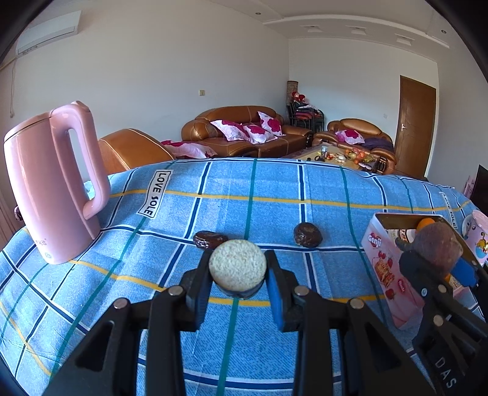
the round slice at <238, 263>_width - 3.1 centimeters.
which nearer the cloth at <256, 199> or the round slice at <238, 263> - The round slice.
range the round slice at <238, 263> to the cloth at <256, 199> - 18.3 centimeters.
